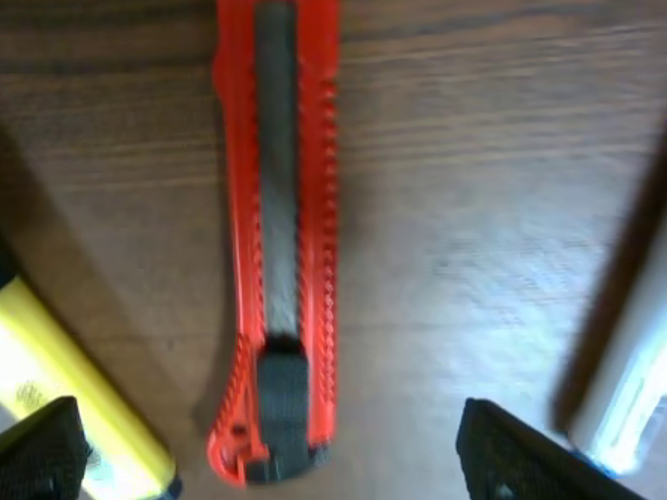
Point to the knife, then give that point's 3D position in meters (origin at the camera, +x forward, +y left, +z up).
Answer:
(277, 230), at (0.114, 0.013, 0.005)

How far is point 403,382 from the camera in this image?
0.144 m

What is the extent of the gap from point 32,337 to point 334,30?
0.102 metres

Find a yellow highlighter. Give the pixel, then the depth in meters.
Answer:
(26,356), 0.115 meters

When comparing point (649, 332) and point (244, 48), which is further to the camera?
point (649, 332)

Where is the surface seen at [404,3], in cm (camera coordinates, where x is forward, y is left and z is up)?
(10.4, -1.5, 5.2)

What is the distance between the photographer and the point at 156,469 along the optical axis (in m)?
0.139

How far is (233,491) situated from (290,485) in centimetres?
1.9

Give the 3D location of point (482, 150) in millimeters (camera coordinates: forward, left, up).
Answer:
(118, -34, 23)

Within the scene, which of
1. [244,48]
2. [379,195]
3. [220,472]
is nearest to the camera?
[244,48]

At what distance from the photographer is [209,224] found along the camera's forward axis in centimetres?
12.0

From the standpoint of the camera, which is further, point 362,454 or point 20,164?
point 362,454

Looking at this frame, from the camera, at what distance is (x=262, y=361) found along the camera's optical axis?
12.4cm

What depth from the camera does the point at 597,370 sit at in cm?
14.5

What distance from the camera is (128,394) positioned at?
0.460 feet

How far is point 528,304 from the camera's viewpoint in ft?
0.445

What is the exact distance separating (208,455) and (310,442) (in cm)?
3.8

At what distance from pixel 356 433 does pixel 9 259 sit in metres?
0.111

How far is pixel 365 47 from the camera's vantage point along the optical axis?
0.350 ft
